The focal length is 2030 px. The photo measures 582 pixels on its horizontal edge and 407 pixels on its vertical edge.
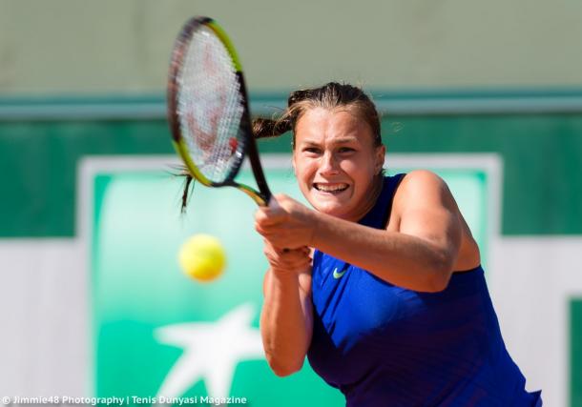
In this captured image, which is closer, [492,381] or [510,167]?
[492,381]

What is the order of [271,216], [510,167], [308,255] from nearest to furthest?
1. [271,216]
2. [308,255]
3. [510,167]

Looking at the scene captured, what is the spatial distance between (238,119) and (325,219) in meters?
0.72

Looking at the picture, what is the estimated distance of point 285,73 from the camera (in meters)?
9.04

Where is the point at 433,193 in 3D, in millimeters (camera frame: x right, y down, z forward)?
(330, -24, 4711)

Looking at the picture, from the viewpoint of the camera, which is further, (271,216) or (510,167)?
(510,167)

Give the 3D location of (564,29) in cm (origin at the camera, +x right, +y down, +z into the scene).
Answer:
(120, -76, 891)

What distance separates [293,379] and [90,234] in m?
1.10

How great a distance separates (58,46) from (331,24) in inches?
49.8

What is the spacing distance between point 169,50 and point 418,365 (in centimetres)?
435

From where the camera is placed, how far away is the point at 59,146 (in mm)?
9016

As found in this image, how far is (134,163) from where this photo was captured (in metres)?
8.92

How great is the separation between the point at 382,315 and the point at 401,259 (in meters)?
0.73

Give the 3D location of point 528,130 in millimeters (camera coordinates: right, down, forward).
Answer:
(1019, -316, 8742)

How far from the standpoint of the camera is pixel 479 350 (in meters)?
5.05

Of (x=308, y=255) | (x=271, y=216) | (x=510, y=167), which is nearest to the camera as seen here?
(x=271, y=216)

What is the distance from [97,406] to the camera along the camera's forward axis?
885 centimetres

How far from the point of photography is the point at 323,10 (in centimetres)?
903

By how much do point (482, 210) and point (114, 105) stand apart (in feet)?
5.57

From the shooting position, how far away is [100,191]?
8953 mm

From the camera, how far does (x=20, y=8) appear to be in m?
9.30

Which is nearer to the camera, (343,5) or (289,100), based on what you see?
(289,100)

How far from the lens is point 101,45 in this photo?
363 inches
